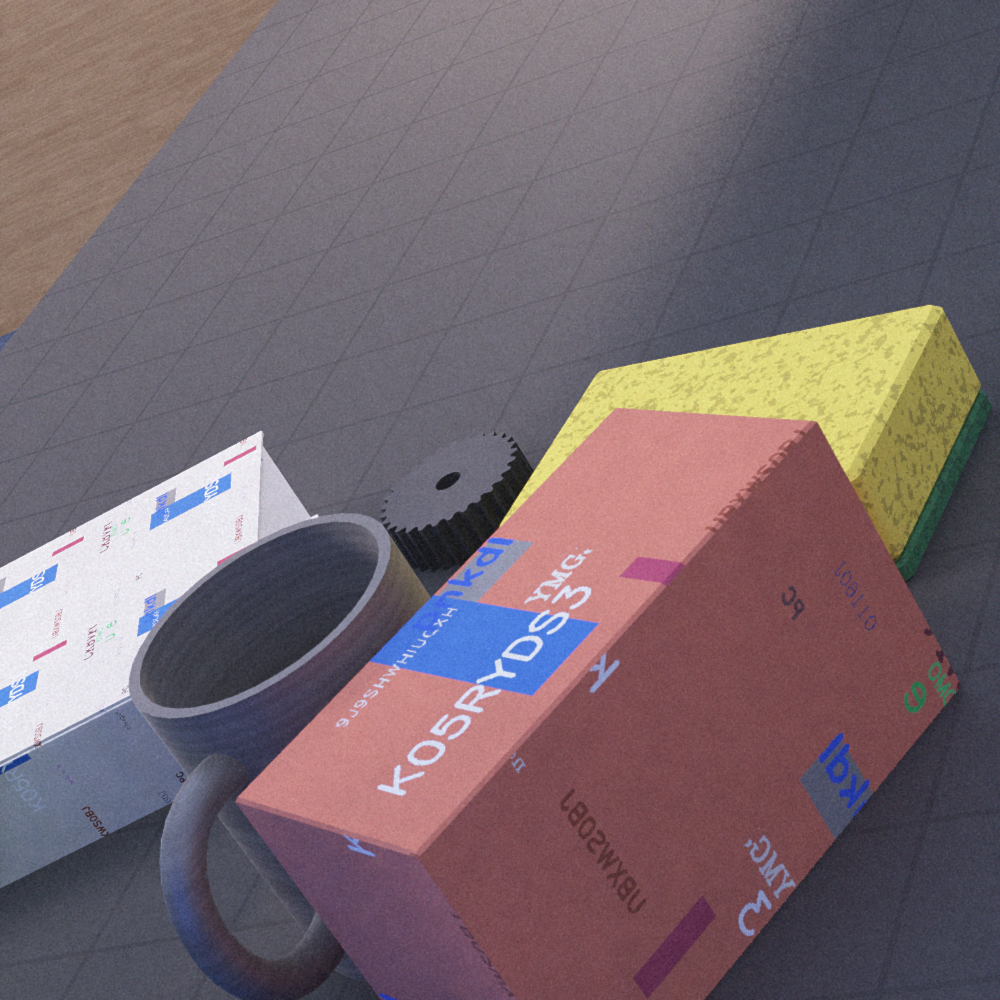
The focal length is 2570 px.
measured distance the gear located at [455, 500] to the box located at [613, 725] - 23.0 centimetres
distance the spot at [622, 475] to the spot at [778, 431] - 3.8 centimetres
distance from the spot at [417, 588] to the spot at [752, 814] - 9.4 centimetres
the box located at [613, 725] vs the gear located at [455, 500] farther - The gear
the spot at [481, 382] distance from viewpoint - 82.1 centimetres
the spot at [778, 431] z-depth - 53.7 centimetres
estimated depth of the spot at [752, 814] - 53.0 centimetres
